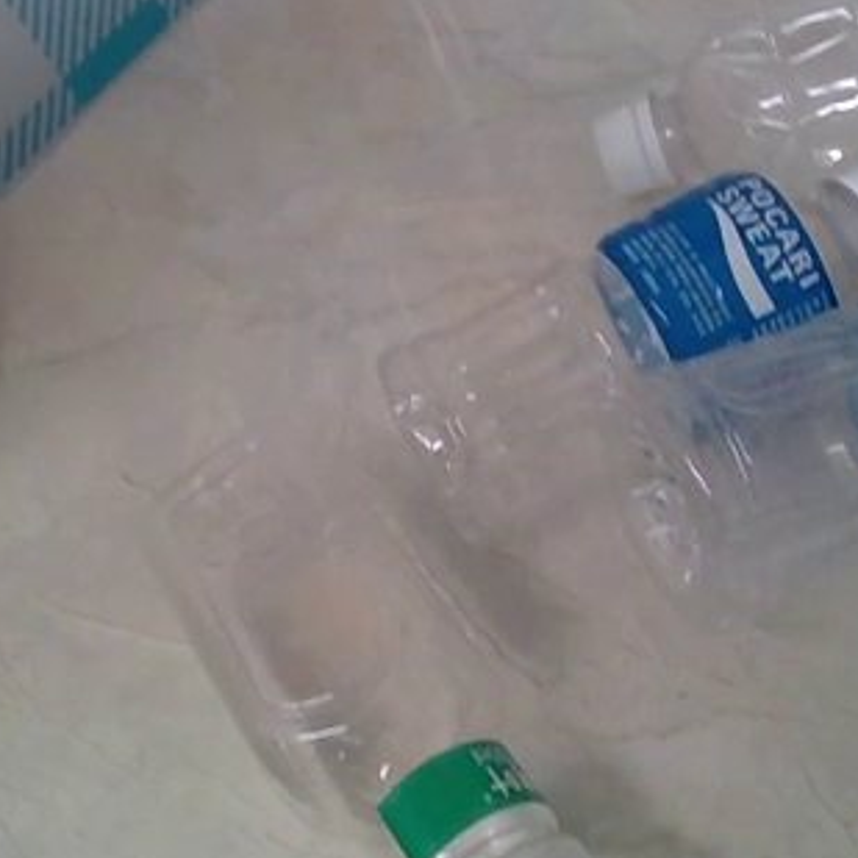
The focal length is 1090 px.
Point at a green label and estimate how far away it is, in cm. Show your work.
Position in the image: (473, 781)
Edge pixels: (392, 832), (516, 763)
Size in pixels = sqrt((516 - 392)**2 + (832 - 763)**2) = 142 px
True size ~ 3.1 cm
Depth = focal length * true size / size in pixels = 1090 * 3.1 / 142 = 23.8 cm
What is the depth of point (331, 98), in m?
0.518
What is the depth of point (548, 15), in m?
0.492
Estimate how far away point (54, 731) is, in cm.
34.8
